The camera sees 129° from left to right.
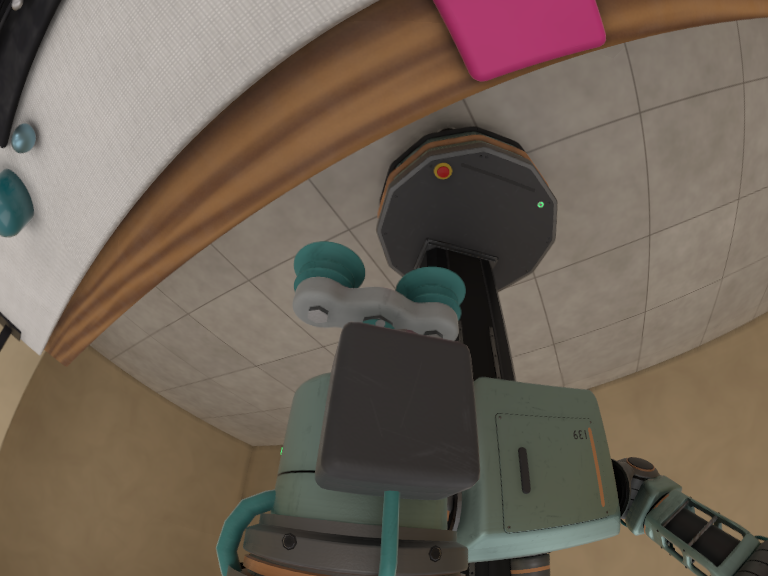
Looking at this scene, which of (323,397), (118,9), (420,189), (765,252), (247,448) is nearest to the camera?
(323,397)

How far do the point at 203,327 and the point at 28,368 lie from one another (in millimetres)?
1312

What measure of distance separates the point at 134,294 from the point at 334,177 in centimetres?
77.8

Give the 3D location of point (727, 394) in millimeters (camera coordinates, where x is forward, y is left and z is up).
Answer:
(1443, -2444, -758)

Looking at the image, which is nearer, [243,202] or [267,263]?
[243,202]

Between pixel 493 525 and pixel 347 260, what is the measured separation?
0.384m

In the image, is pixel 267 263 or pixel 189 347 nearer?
pixel 267 263

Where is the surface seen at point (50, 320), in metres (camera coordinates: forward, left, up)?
(0.640, 0.960, -0.094)

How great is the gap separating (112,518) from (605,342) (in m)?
4.157

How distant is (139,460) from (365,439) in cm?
365.1

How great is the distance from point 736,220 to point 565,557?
222.7 centimetres

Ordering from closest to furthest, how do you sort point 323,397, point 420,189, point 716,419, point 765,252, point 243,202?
point 323,397
point 243,202
point 420,189
point 765,252
point 716,419

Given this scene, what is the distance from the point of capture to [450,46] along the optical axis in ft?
0.917

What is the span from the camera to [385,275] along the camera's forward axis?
148.2 centimetres

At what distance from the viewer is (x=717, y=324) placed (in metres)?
1.605

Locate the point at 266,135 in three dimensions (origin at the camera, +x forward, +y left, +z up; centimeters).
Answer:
(36.1, 14.0, 18.2)

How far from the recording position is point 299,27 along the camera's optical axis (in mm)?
233

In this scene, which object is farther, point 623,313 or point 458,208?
point 623,313

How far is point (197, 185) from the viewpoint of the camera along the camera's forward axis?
0.411m

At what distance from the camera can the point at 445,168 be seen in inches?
32.70

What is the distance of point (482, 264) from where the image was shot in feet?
3.308

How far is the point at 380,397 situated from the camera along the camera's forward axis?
65 mm

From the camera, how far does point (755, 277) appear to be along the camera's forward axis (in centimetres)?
126.3
